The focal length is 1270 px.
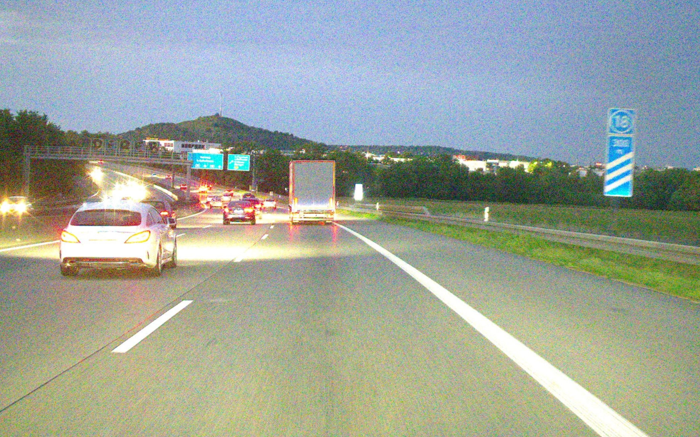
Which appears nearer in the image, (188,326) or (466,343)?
(466,343)

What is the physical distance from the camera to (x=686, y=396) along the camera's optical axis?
998 centimetres

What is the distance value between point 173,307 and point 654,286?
8952 mm

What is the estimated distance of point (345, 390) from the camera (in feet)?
32.9

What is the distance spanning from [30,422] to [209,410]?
49.6 inches

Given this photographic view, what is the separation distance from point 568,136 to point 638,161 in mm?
1834

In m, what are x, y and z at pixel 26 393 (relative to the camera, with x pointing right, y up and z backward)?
(-2.48, -1.34, -9.76)

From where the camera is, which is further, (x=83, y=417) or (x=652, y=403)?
(x=652, y=403)

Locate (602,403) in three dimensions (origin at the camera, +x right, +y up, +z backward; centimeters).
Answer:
(189, -138, -952)

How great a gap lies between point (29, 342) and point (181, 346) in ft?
5.67

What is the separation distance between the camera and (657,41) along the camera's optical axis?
102 ft

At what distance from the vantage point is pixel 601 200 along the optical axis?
104ft

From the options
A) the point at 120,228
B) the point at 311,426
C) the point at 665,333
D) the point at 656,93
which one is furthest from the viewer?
the point at 656,93

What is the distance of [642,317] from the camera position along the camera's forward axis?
16562 millimetres

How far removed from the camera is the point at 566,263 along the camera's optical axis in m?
29.9

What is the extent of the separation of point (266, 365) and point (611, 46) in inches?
848

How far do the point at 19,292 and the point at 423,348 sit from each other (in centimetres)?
933

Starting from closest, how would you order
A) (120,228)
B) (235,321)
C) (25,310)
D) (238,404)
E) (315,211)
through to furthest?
(238,404) < (235,321) < (25,310) < (120,228) < (315,211)

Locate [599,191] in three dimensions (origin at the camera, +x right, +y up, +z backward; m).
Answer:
(6.19, 0.66, -31.57)

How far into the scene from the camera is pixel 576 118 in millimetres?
31702

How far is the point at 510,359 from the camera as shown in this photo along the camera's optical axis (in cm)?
1226

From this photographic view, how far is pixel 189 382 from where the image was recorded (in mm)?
10453

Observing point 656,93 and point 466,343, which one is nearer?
point 466,343
